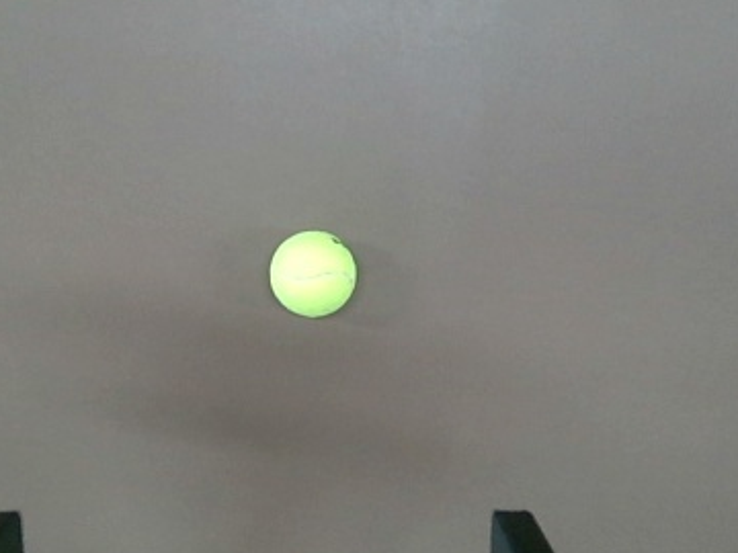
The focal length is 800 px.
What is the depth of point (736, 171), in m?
0.613
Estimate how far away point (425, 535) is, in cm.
66.7
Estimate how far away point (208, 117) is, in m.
0.630
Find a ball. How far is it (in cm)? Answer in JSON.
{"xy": [316, 275], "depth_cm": 59.3}
